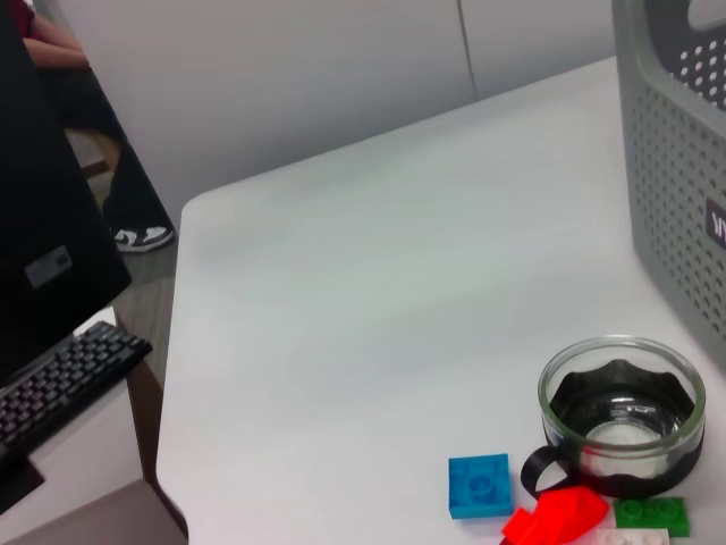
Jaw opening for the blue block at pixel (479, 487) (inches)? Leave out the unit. 1.3
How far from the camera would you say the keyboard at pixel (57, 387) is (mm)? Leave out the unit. 827
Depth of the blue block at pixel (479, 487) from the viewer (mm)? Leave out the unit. 355
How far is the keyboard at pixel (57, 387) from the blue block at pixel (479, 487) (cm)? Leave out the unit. 63.8
